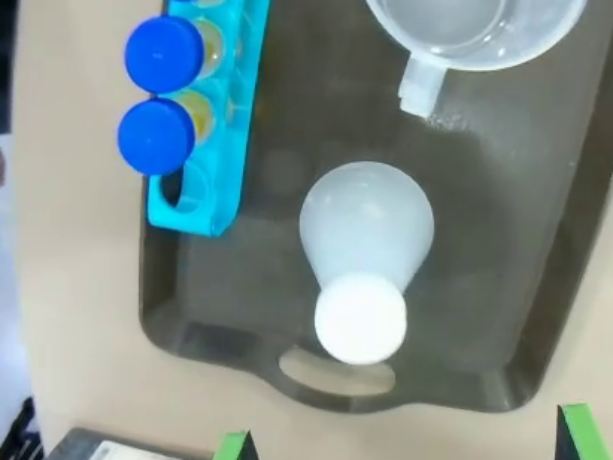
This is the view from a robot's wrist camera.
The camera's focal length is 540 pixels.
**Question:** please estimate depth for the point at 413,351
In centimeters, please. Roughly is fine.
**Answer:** 38cm

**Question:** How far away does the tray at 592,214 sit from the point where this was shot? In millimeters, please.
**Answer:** 307mm

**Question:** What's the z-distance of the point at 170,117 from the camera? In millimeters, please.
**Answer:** 229mm

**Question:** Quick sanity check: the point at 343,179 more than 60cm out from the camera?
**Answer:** No

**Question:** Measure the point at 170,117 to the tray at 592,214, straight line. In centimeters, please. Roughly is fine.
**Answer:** 25cm

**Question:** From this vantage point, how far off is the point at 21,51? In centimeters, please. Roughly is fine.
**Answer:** 34cm

